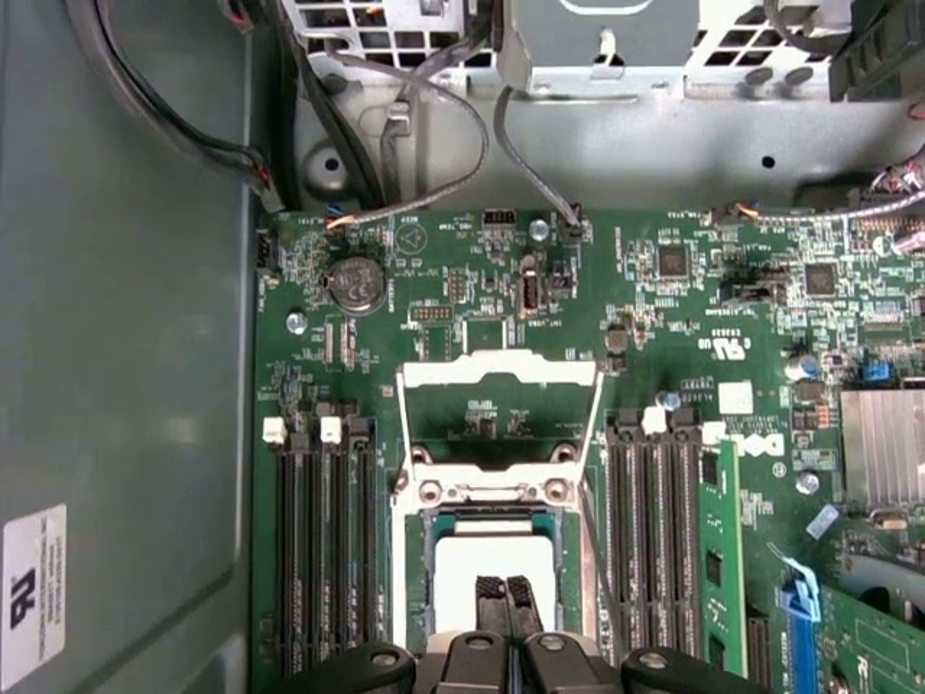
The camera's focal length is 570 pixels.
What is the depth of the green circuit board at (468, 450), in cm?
21.7
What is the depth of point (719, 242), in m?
0.223
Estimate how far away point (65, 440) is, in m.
0.118
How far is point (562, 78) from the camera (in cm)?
14.8
